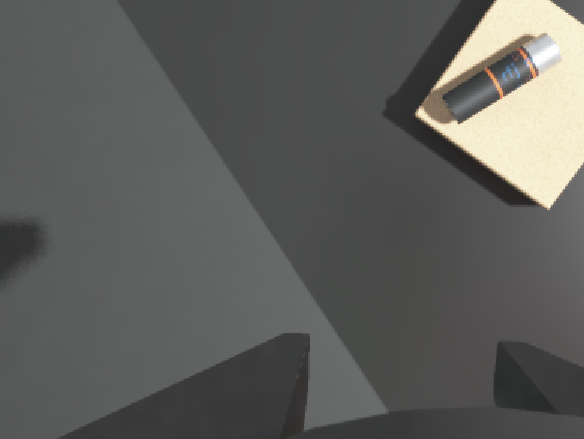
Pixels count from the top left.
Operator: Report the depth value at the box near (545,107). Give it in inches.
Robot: approx. 12.6 in
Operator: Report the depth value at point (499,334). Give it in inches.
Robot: approx. 13.8 in
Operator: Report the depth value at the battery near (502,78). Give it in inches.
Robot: approx. 12.1 in
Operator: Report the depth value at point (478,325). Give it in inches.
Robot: approx. 13.9 in
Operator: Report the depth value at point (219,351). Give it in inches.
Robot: approx. 14.6 in
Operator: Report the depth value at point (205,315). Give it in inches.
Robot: approx. 14.6 in
